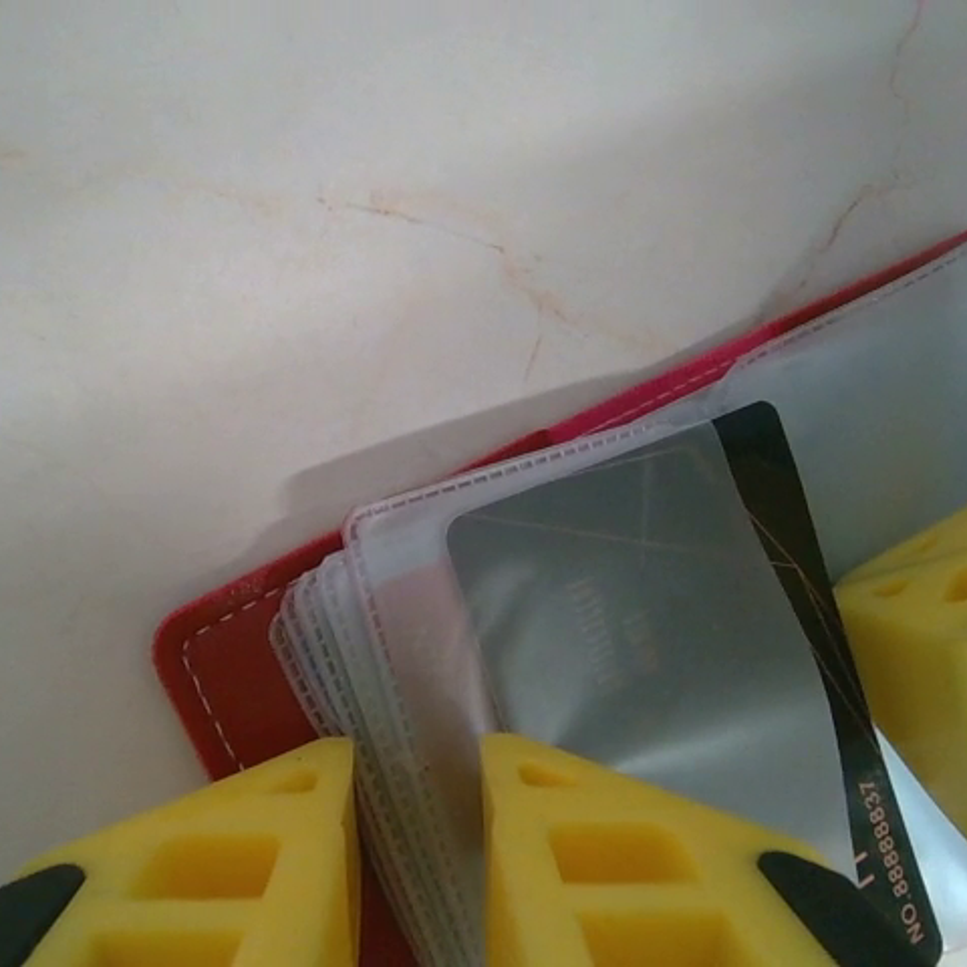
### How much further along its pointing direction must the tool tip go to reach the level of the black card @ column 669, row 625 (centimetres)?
about 1.1 cm

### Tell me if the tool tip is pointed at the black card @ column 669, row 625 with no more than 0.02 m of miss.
no

